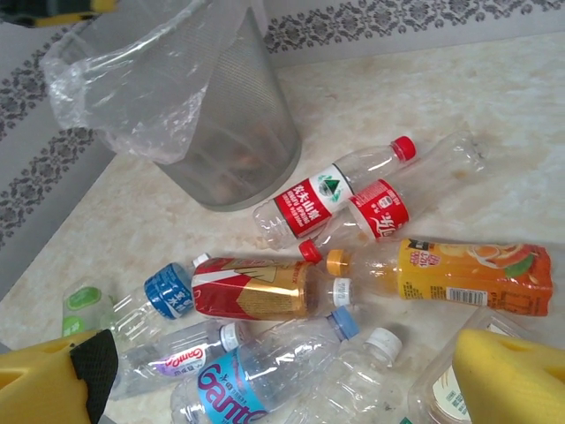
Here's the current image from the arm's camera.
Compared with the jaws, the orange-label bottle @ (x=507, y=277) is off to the right.
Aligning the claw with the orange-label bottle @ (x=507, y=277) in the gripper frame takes 0.192 metres right and 0.103 metres down.
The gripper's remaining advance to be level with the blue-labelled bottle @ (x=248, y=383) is 0.150 metres.
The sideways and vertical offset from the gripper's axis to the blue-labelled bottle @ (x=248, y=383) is 0.031 metres left and 0.204 metres down.
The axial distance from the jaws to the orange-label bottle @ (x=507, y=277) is 0.172 metres.
